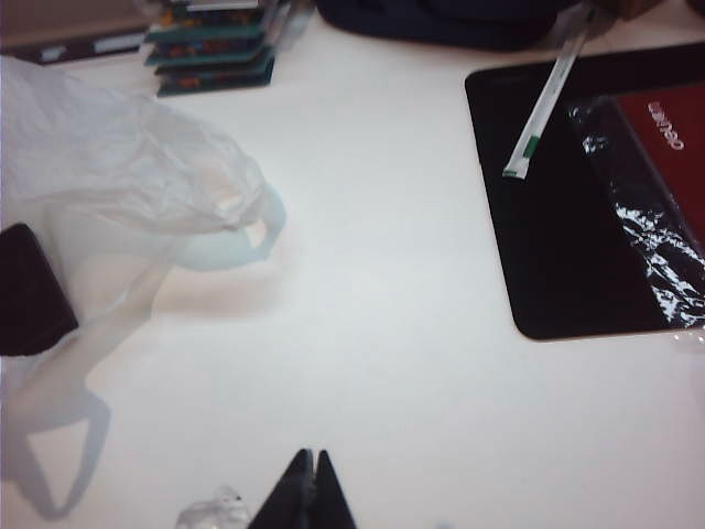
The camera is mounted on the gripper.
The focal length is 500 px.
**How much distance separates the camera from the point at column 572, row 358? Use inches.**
About 12.6 in from the camera.

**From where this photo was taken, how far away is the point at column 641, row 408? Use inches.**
11.7 in from the camera.

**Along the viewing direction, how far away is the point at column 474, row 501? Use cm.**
28.3 cm from the camera.

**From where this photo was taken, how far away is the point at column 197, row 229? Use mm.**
It's about 344 mm away.

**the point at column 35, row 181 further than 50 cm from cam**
no

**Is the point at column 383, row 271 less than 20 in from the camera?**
yes

